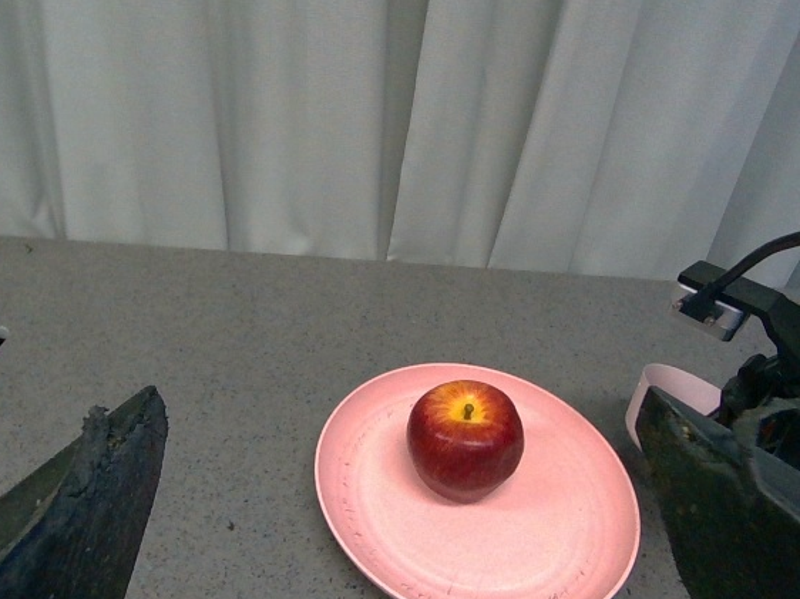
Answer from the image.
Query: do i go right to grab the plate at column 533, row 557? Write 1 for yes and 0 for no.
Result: 1
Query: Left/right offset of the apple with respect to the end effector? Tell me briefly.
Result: About 0.07 metres to the right, I think.
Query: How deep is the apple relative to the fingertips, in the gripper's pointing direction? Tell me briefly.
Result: About 0.20 metres, forward only.
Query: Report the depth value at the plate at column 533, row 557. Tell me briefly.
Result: Approximately 0.37 metres.
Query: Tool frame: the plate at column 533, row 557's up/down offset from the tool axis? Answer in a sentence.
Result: The plate at column 533, row 557 is 0.27 metres down.
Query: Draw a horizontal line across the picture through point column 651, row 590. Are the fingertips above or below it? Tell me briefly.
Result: In the picture, the fingertips are above point column 651, row 590.
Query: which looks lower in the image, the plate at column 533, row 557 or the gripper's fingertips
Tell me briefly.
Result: The plate at column 533, row 557 is lower in the image.
